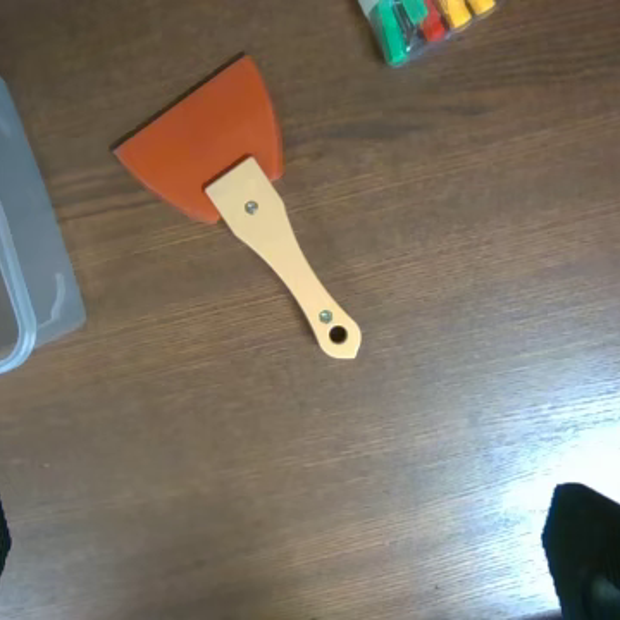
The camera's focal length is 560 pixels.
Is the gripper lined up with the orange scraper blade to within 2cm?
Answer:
No.
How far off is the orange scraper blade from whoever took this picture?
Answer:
32.9cm.
